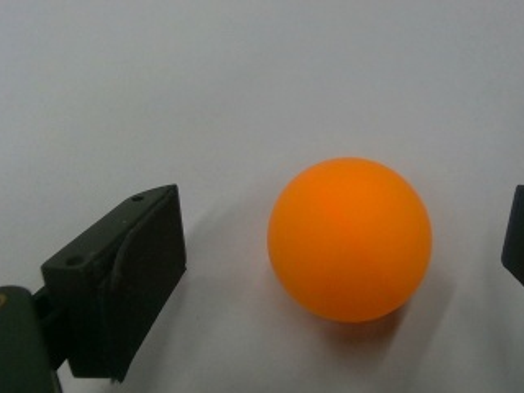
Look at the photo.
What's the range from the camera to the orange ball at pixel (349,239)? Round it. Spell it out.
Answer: seven centimetres
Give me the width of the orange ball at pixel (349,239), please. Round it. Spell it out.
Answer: four centimetres
